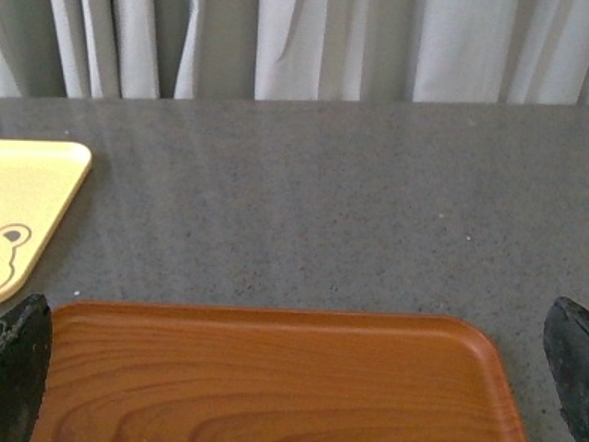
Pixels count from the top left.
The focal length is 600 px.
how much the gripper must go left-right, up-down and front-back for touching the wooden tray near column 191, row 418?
4.3 centimeters left, 22.7 centimeters down, 15.6 centimeters forward
